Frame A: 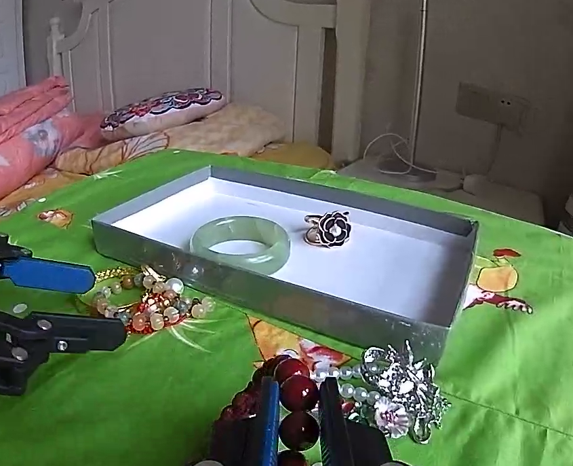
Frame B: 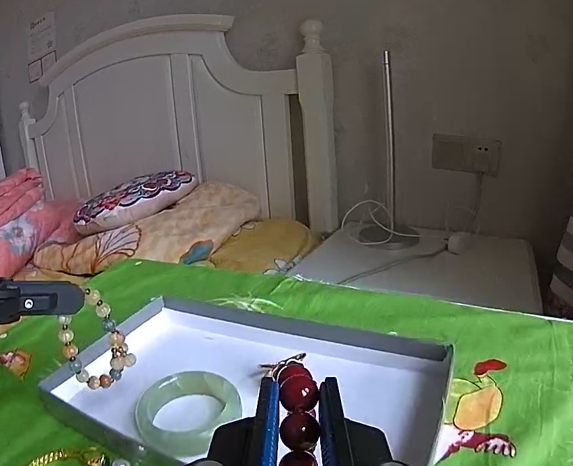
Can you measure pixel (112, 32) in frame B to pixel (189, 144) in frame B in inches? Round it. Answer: 21 inches
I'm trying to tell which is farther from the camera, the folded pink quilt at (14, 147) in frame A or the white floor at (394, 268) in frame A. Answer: The folded pink quilt, by depth.
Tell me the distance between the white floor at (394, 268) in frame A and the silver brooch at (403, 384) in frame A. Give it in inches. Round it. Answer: Straight line: 5 inches.
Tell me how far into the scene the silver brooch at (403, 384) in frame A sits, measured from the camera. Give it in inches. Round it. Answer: Maybe 8 inches.
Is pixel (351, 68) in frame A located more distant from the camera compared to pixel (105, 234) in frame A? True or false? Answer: true
